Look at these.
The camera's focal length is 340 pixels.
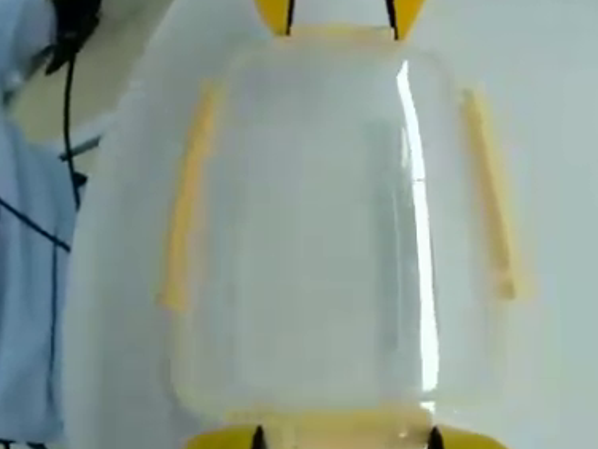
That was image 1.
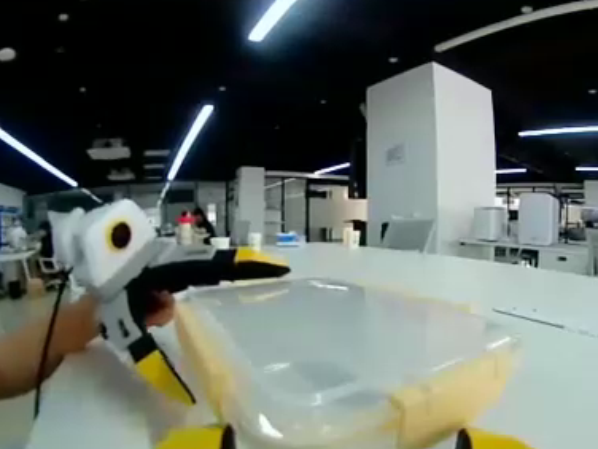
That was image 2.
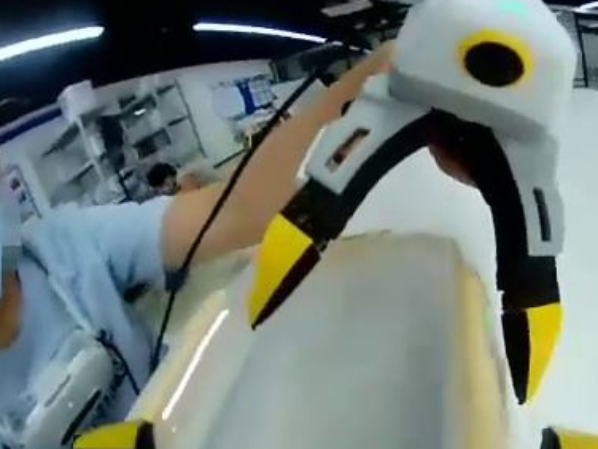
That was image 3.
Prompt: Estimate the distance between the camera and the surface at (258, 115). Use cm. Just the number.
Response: 682.3

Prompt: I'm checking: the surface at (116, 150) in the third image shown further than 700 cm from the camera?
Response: No.

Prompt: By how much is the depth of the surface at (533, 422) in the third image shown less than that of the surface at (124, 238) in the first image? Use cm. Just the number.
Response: 10.0

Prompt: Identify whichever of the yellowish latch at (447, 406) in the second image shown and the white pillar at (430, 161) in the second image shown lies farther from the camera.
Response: white pillar

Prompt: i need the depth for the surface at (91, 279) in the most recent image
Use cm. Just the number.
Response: 32.3

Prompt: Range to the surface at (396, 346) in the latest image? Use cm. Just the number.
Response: 21.3

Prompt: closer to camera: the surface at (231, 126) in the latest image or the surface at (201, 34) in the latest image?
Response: surface at (201, 34) in the latest image

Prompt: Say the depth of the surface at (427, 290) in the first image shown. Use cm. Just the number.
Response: 19.3

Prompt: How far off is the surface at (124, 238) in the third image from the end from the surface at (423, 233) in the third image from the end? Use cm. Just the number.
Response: 20.9

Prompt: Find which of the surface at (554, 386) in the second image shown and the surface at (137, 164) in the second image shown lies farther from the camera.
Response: surface at (137, 164) in the second image shown

